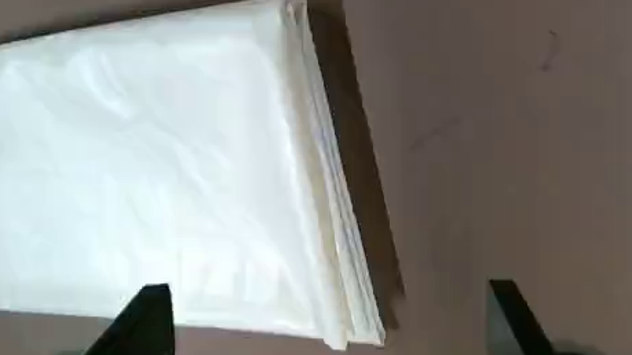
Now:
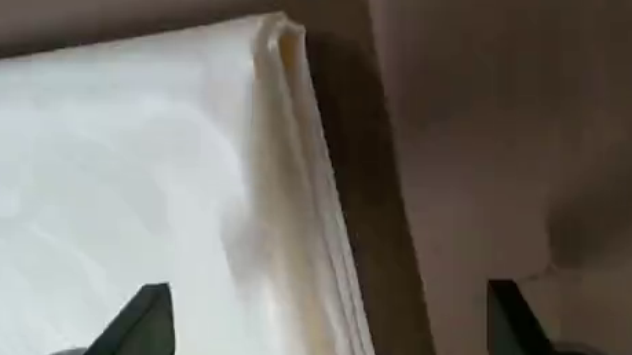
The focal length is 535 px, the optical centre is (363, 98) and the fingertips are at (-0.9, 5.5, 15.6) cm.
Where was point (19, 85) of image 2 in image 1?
[145, 33]
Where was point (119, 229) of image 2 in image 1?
[200, 122]
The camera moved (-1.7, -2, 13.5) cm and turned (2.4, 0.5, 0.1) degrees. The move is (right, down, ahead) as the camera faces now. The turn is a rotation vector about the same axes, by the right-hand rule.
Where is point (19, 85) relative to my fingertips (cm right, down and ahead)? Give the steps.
In image 1: (145, 33)
Lens distortion: small
Without the rotation = (145, 33) rotated by (-2.4, -0.5, -0.1) degrees = (140, 56)
Parallax in x = 140 - 19 = 121 px
Pixels from centre = 140 - 363 = -223 px
Depth = (focal length * move right - pixels from centre * move ahead) / parallax = (535 * (-1.7) - (-223) * 13.5) / 121 = (-909.5 - (-3010.5)) / 121 = 2101 / 121 = 17.4 cm
Right of the camera = (x - centre x) * depth / focal length = (19 - 363) * 17.4 / 535 = -11.2 cm
Down from the camera = (y - centre y) * depth / focal length = (85 - 98) * 17.4 / 535 = -0.4 cm
Offset = (right, down, depth) - fingertips = (-11.2, -0.4, 17.4) - (-0.9, 5.5, 15.6) = (-10.3, -5.9, 1.8) cm
Between the fingers? no
